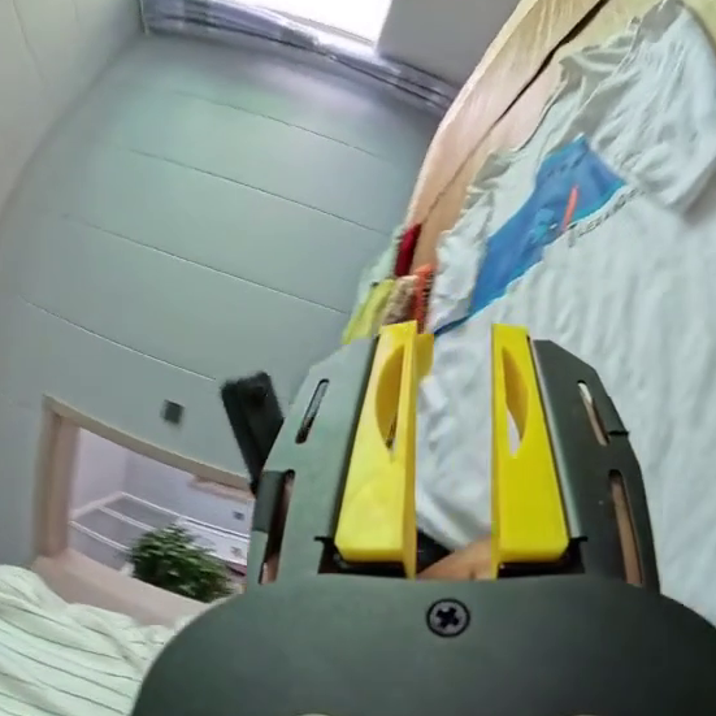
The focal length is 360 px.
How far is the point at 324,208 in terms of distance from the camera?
6.811 ft

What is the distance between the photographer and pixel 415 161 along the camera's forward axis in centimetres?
221.8

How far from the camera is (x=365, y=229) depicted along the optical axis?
82.62 inches

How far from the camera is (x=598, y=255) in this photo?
0.813 feet

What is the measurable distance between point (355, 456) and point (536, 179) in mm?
471

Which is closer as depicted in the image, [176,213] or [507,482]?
[507,482]

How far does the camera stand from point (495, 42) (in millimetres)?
1063

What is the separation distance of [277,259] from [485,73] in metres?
1.393

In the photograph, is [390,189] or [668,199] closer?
[668,199]

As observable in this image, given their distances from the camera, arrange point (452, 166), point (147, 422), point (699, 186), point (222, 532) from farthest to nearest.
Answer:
point (222, 532), point (147, 422), point (452, 166), point (699, 186)

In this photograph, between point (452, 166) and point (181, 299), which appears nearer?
point (452, 166)

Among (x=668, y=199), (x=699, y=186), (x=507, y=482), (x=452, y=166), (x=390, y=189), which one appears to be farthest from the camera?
(x=390, y=189)

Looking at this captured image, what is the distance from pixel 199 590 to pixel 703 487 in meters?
3.119

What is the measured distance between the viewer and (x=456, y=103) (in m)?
1.374

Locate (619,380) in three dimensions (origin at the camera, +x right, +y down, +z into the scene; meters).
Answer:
(0.167, 0.016, 0.193)

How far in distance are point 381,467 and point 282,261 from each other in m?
2.043

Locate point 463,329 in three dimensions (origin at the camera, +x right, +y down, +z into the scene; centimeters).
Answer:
(15.2, -4.2, 51.2)

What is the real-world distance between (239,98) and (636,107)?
8.602 feet

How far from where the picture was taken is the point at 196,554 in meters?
2.561

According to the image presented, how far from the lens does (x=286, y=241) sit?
2.014 meters

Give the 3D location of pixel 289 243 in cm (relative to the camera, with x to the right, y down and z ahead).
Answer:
(-40.8, -63.2, 201.4)

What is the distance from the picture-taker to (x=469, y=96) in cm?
111.7

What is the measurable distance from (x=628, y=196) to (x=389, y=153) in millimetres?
2318
